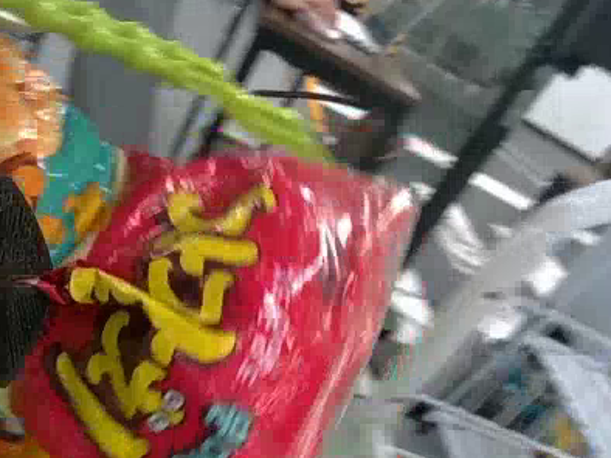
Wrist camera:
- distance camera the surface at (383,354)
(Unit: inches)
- Its depth is about 92.1 inches.
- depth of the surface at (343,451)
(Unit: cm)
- That's 33.2 centimetres.
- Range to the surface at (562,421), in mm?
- Looks like 2099 millimetres.
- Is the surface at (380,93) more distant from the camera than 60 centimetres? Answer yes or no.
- yes
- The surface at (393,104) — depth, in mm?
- Roughly 1274 millimetres from the viewpoint.
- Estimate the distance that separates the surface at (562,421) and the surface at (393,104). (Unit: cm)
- Roughly 140.9 centimetres in a straight line.
